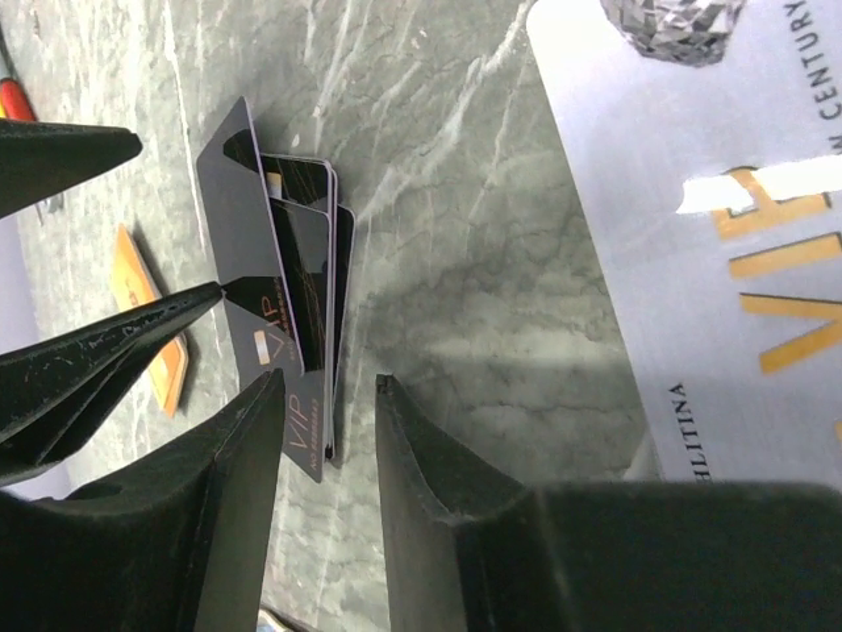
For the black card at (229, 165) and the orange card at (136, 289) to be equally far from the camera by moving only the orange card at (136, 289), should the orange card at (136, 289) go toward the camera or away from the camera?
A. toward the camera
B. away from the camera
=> A.
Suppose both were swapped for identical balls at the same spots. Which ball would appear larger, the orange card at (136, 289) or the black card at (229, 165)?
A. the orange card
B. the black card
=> B.
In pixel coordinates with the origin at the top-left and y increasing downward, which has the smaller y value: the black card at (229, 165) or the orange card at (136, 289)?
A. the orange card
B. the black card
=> B.
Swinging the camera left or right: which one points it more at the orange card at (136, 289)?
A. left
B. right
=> A.
